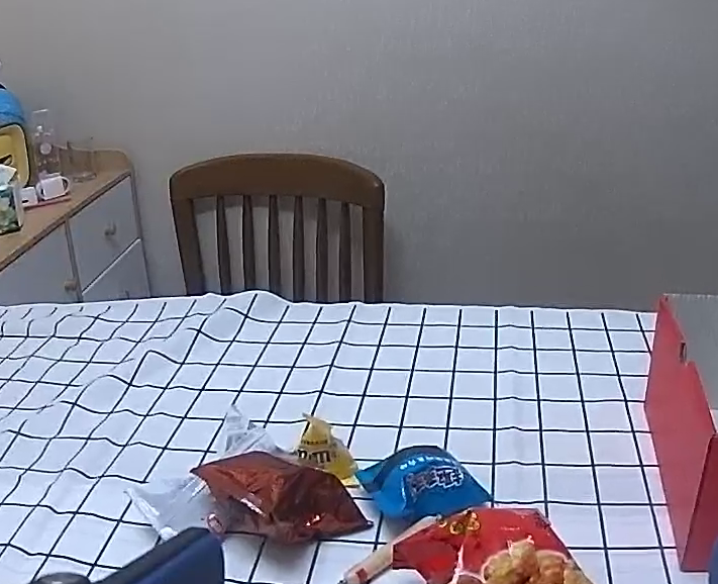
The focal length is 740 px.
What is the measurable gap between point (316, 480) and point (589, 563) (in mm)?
184

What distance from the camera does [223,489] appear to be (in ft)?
1.491

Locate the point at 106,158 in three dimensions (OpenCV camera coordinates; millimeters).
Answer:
(-509, -271, 1437)

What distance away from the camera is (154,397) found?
66.9 cm

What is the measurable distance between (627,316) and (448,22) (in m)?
0.759

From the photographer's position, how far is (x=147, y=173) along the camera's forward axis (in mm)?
1468

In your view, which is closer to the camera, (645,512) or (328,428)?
(645,512)

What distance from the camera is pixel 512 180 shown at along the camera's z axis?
55.19 inches

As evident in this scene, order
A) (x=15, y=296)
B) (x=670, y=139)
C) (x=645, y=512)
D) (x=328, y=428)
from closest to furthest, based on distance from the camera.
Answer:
(x=645, y=512), (x=328, y=428), (x=15, y=296), (x=670, y=139)

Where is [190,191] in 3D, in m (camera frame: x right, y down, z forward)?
(-0.330, -0.196, 1.433)

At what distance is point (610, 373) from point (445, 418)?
0.168 metres

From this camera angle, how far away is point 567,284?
4.815 ft

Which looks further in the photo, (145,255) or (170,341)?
(145,255)

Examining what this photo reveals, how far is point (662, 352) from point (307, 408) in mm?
297

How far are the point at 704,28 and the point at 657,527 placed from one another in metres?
1.112

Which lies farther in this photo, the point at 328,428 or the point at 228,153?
the point at 228,153

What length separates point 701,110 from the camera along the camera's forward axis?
130.2 cm

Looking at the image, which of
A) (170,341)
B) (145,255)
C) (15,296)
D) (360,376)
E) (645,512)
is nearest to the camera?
(645,512)

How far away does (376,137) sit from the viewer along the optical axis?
1399 mm

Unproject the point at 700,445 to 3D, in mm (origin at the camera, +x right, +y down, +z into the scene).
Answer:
(199, 89, 403)

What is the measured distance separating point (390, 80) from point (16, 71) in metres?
0.777

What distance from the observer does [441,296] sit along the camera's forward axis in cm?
150.6

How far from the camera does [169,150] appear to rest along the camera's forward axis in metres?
1.445
